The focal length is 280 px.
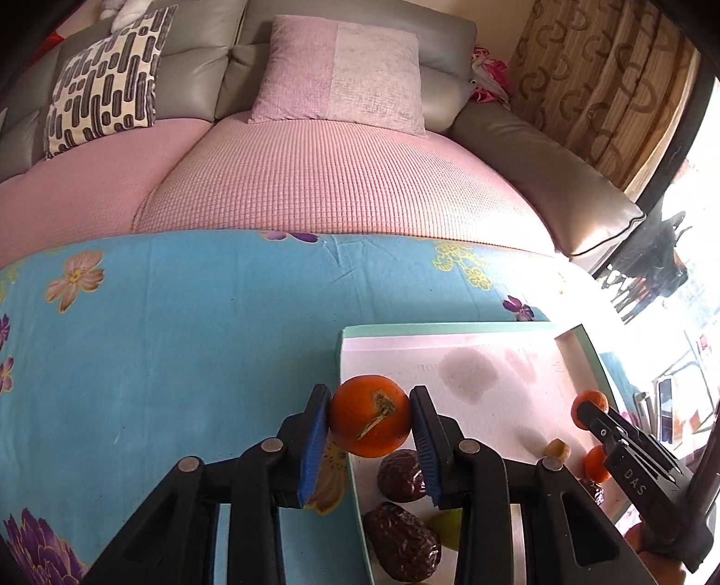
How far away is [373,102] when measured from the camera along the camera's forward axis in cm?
52.7

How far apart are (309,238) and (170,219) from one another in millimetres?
195

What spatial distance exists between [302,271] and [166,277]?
0.129 meters

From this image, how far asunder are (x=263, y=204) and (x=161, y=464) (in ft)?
0.957

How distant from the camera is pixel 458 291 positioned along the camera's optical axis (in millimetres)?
283

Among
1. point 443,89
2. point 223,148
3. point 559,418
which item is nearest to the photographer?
point 559,418

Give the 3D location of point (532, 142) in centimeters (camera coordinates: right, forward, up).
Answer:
(45.4, 57.8, 41.6)

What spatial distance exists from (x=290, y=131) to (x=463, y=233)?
368 millimetres

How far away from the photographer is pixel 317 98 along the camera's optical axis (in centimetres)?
49.6

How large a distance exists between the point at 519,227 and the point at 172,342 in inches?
20.88

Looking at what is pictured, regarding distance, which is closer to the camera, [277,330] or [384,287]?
[277,330]

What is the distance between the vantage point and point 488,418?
19.6 cm

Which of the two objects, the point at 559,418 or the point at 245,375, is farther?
the point at 559,418

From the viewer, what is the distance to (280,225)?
1.036 ft

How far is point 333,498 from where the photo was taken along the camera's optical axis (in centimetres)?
14.2

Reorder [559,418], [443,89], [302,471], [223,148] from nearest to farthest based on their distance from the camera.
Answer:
[302,471] → [559,418] → [223,148] → [443,89]

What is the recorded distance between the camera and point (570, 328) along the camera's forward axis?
26.7 cm

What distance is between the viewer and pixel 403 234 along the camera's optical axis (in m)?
0.366

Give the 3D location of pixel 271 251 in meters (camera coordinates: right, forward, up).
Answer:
(-0.085, 0.260, 0.040)

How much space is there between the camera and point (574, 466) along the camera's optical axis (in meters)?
0.174

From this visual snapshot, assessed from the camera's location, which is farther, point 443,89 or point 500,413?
point 443,89

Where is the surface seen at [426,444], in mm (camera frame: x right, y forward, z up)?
(21, 80, -49)

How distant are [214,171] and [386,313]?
0.323 meters
